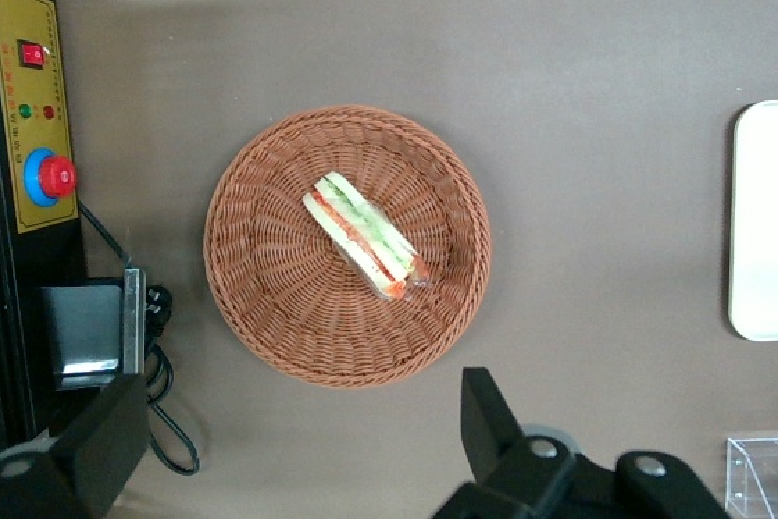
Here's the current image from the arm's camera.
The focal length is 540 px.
### The basket at (267, 310) less wide than 20 inches? Return a boolean.
True

### Give me the depth of the basket at (267, 310). Tell me briefly.
Around 23.3 inches.

### How far is it from the basket at (267, 310) over to the sandwich at (363, 235)? Tell me briefly.
Just about 6.6 inches.

